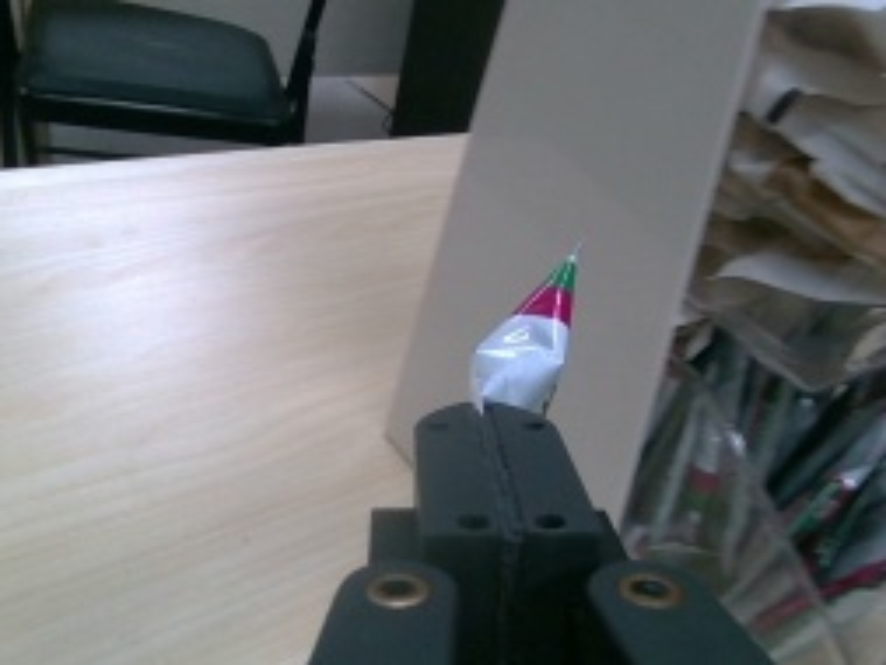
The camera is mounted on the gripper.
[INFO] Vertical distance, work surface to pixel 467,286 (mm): 90
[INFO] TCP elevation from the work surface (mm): 149
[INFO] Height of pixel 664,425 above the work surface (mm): 94
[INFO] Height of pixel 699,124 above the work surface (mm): 174
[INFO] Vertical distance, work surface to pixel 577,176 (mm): 146
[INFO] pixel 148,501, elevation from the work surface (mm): 0
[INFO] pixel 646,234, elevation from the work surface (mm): 144
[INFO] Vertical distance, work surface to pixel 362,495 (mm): 0
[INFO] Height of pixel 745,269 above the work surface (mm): 148
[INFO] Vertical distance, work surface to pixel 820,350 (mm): 142
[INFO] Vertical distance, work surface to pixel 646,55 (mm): 181
